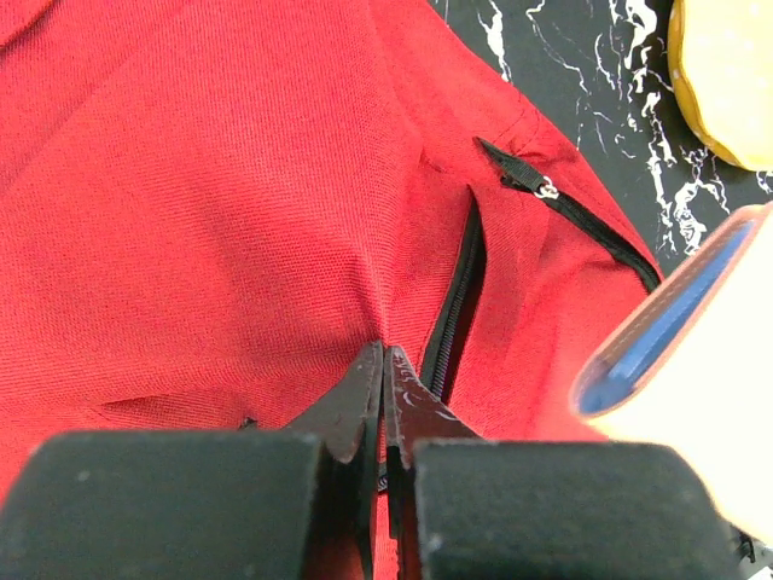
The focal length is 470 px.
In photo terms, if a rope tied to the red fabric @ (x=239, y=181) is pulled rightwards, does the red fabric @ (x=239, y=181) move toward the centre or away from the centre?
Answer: Toward the centre.
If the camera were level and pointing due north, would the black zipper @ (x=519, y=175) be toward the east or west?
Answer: East.
